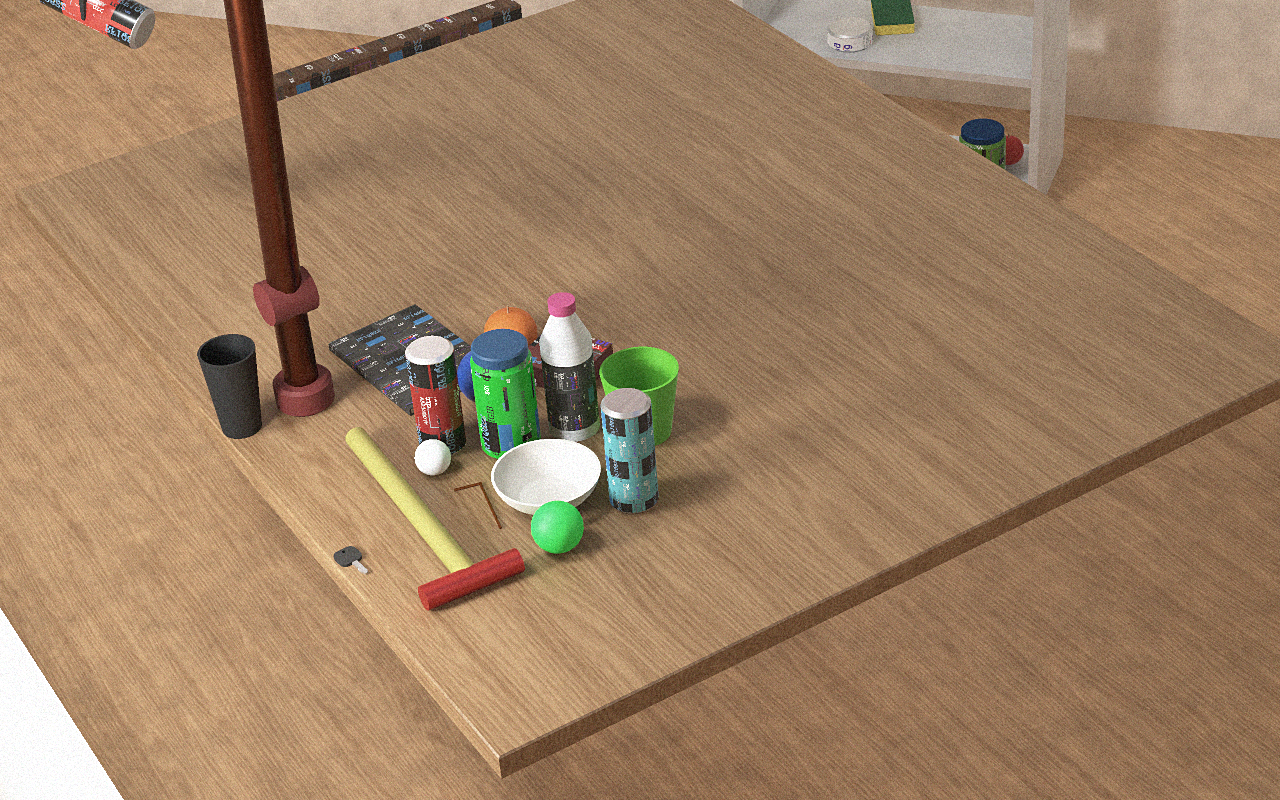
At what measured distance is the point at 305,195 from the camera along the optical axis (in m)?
3.10

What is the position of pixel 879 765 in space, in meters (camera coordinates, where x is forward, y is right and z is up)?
(3.287, 0.337, -0.514)

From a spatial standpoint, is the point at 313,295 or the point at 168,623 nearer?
the point at 313,295

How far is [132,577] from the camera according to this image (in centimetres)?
373.8

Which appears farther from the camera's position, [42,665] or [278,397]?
[42,665]

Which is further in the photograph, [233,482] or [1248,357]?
[233,482]

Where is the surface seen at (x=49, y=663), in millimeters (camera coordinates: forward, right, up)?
(3582, -905, -404)

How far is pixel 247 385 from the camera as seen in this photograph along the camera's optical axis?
2619 mm

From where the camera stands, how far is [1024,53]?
4.34 m

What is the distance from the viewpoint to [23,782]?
2.38 metres

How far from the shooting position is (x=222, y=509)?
3866mm

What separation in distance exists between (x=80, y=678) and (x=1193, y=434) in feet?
5.89

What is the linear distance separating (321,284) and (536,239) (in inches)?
10.92

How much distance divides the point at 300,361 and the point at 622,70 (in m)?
0.87

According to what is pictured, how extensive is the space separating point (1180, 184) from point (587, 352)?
7.391 feet

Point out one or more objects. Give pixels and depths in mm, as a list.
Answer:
- can [436,391]: 2548 mm
- hammer [433,532]: 2459 mm

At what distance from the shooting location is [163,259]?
298.8 cm

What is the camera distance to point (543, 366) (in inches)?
101.30
